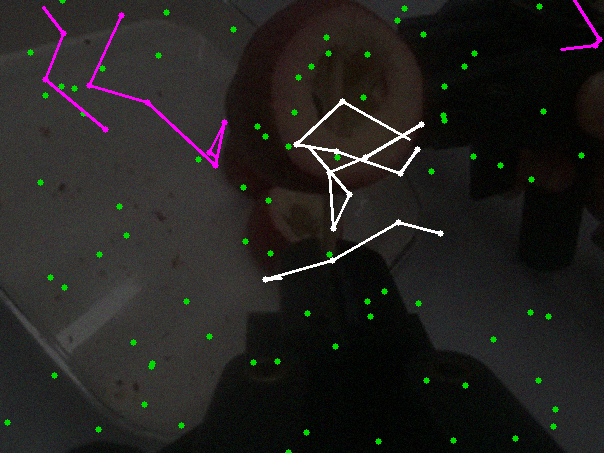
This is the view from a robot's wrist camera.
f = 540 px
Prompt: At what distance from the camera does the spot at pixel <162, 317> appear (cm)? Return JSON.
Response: {"answer_cm": 15.2}

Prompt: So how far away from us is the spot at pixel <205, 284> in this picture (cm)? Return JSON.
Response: {"answer_cm": 16.5}

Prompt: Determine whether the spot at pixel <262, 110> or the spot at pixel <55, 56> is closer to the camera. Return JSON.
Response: {"answer": "spot at pixel <262, 110>"}

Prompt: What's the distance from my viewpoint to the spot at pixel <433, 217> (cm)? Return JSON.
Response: {"answer_cm": 24.6}

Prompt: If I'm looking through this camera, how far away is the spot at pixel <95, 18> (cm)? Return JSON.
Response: {"answer_cm": 20.3}

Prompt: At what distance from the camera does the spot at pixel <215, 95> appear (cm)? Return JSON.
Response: {"answer_cm": 21.7}

